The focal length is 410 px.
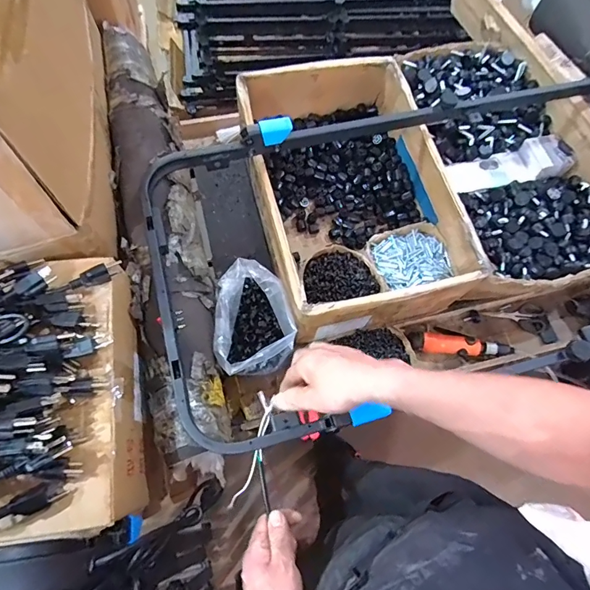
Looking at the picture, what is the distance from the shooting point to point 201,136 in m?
1.051

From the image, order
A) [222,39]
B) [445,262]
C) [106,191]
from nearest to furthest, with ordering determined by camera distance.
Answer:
[106,191], [445,262], [222,39]

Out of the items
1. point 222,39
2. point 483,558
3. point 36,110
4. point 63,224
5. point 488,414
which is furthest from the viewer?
point 222,39

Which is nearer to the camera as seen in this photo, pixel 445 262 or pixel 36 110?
pixel 36 110

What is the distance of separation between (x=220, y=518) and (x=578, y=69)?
1.550 meters

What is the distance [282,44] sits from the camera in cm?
162.1

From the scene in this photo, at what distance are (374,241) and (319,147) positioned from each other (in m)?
0.266

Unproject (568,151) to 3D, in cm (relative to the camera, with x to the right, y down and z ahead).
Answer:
(58.7, -31.0, 89.7)

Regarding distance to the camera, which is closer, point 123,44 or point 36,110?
point 36,110

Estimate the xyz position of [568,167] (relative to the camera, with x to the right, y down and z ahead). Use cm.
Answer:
(59.2, -27.6, 90.4)

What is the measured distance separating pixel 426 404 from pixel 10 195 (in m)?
0.519

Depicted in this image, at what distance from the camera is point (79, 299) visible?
0.546m

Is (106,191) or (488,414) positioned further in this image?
(106,191)

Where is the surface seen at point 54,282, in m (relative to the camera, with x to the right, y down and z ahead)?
(-0.328, -0.018, 0.557)

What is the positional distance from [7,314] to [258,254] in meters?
0.514

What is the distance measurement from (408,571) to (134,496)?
1.222 ft

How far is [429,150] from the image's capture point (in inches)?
31.57

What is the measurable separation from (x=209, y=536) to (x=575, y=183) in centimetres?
135.0

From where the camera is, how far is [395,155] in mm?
932

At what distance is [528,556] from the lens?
28.6 cm

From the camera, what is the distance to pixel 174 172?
721 mm

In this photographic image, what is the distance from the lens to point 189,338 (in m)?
0.624

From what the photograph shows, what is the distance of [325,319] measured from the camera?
2.277 ft
